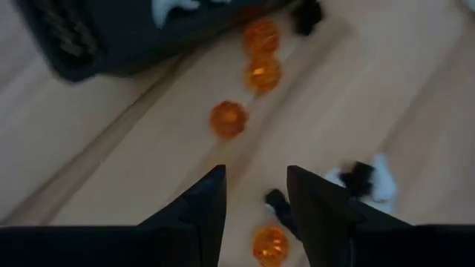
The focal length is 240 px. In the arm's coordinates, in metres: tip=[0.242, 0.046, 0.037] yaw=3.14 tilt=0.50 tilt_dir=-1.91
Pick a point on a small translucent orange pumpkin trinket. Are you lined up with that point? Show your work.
Small translucent orange pumpkin trinket: at (271, 242)
Going straight down, the gripper lands at: (243, 174)
Offset right in the picture ~ 0.017 m
Offset up in the picture ~ -0.043 m
Picture right, in the arm's axes = (cos(yaw), sin(yaw)) = (cos(3.14), sin(3.14)) = (-1.000, 0.002)
Picture up, in the arm's axes = (-sin(yaw), cos(yaw)) = (-0.002, -1.000)
Move = offset right * picture right + offset up * picture up = 0.017 * (-1.000, 0.002) + (-0.043) * (-0.002, -1.000) = (-0.017, 0.043) m
New position = tip + move = (0.242, 0.046) + (-0.017, 0.043) = (0.225, 0.089) m
Distance to move = sqrt((-0.017)**2 + 0.043**2) = 0.046 m
Lined up (within 0.02 m)? 0.046 >= 0.02, so no
